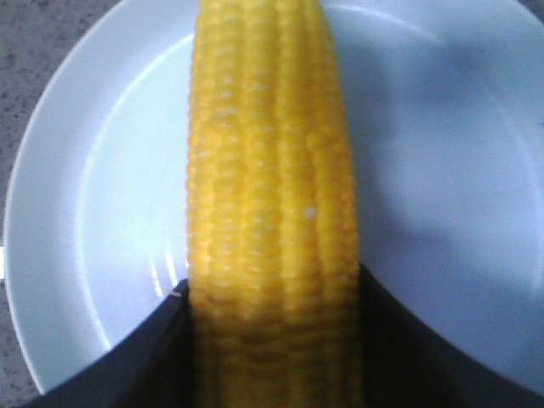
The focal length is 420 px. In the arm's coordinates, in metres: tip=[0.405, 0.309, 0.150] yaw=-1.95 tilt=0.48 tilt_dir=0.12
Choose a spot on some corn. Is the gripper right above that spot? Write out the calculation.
Corn: at (273, 223)
Going straight down, the gripper lands at: (280, 309)
Error right in the picture ~ 0.006 m
Error up in the picture ~ 0.024 m
Picture right, in the arm's axes = (cos(yaw), sin(yaw)) = (cos(-1.95), sin(-1.95)) = (-0.370, -0.929)
Picture up, in the arm's axes = (-sin(yaw), cos(yaw)) = (0.929, -0.370)
Move = error right * picture right + error up * picture up = 0.006 * (-0.370, -0.929) + 0.024 * (0.929, -0.370) = (0.020, -0.014) m
Target = tip + move = (0.405, 0.309) + (0.020, -0.014) = (0.425, 0.295) m
Length of the move = sqrt(0.020**2 + (-0.014)**2) = 0.024 m
Lined up (within 0.02 m)? 0.024 >= 0.02, so no
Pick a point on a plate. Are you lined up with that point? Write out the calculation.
Plate: at (443, 78)
Going straight down, the gripper lands at: (280, 309)
Error right in the picture ~ 0.048 m
Error up in the picture ~ 0.068 m
Picture right, in the arm's axes = (cos(yaw), sin(yaw)) = (cos(-1.95), sin(-1.95)) = (-0.370, -0.929)
Picture up, in the arm's axes = (-sin(yaw), cos(yaw)) = (0.929, -0.370)
Move = error right * picture right + error up * picture up = 0.048 * (-0.370, -0.929) + 0.068 * (0.929, -0.370) = (0.045, -0.070) m
Target = tip + move = (0.405, 0.309) + (0.045, -0.070) = (0.450, 0.239) m
Length of the move = sqrt(0.045**2 + (-0.070)**2) = 0.083 m
Lined up (within 0.02 m)? 0.083 >= 0.02, so no
